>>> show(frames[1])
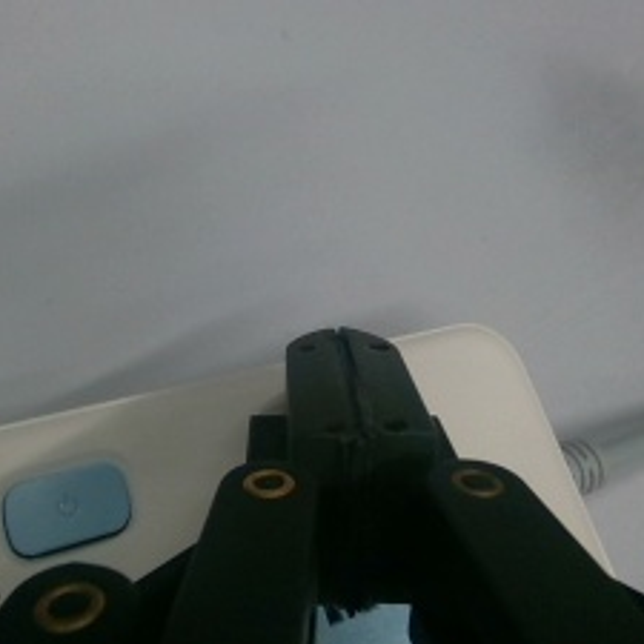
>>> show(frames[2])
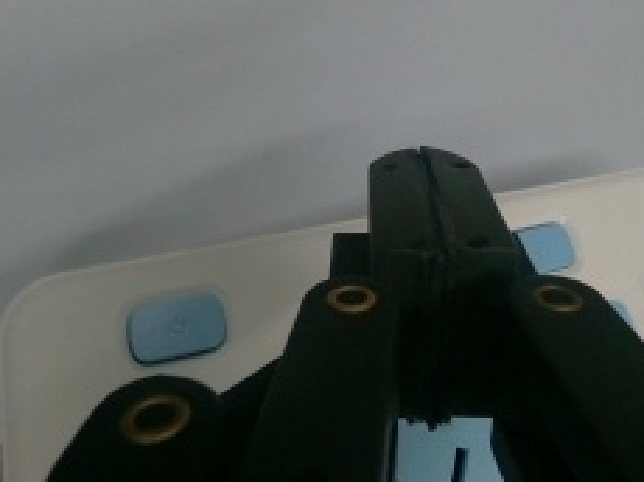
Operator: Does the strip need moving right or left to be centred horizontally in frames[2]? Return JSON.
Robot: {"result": "left"}
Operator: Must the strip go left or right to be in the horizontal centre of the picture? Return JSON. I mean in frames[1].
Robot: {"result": "right"}
